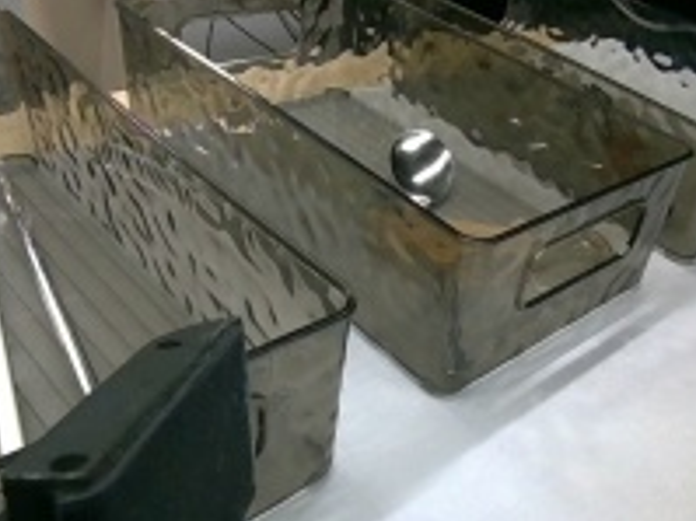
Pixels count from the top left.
From the lens, point (494,218) is about 16.2 inches away.
Point (386,326) has a depth from the camera of 12.2 inches.
Seen from the camera, point (225,54) lies at a depth of 18.5 inches.
